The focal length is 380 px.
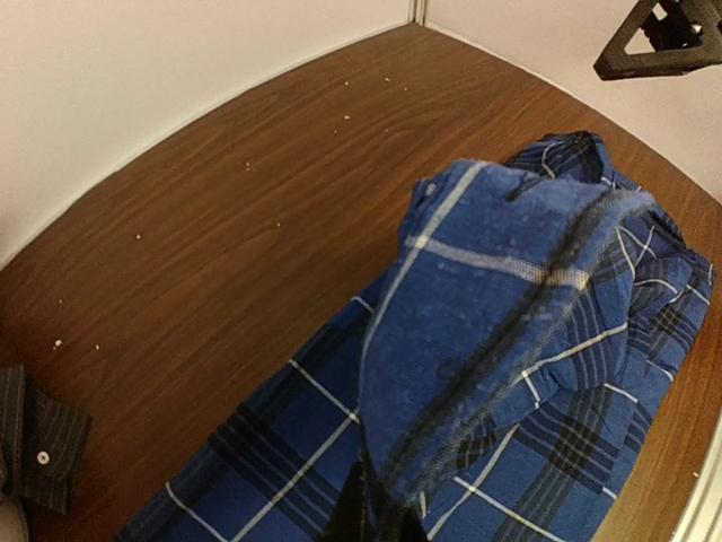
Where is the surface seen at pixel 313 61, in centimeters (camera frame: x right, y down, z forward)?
(-9.0, -34.4, 52.0)

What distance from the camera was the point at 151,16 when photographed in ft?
1.065

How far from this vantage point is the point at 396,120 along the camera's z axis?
17.25 inches

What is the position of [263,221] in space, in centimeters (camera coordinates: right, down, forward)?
(-10.3, -5.8, 35.2)

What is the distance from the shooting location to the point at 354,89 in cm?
47.4

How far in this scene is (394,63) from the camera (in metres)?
0.517

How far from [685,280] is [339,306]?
328 millimetres

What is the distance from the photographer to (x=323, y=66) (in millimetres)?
512

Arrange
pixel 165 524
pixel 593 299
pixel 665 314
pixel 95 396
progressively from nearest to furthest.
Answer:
1. pixel 165 524
2. pixel 593 299
3. pixel 95 396
4. pixel 665 314

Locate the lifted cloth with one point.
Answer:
[496,328]

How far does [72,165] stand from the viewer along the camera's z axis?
36.3 centimetres

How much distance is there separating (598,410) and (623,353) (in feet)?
0.153

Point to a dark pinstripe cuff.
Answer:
[40,446]

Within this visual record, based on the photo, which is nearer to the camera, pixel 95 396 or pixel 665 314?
pixel 95 396

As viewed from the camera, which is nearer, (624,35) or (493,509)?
(624,35)

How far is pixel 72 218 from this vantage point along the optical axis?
1.177 feet

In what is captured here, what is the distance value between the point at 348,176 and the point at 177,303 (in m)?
0.210

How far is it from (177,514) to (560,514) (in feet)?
0.841

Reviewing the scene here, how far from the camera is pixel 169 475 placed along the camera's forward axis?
0.764ft
